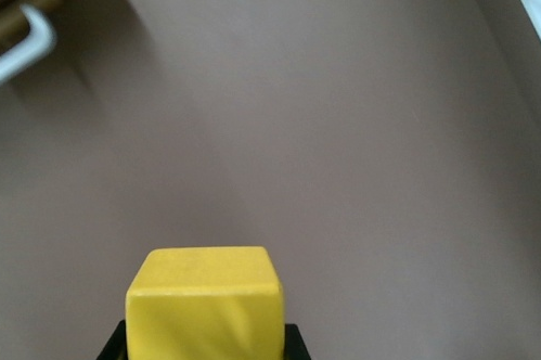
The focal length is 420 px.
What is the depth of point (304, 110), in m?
0.502
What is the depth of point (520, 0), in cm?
45.4
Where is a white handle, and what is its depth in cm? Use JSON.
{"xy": [40, 39], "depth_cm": 35.2}
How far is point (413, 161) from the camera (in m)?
0.509
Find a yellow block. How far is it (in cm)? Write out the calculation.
Pixel: (205, 307)
Edge pixels: (127, 342), (283, 335)
Span in the image = √((283 - 127)² + (342 - 335)²) = 156 px
Actual span ≈ 5.0 cm
Distance = focal length × actual span / span in the image = 420 × 5.0 / 156 = 13.5 cm
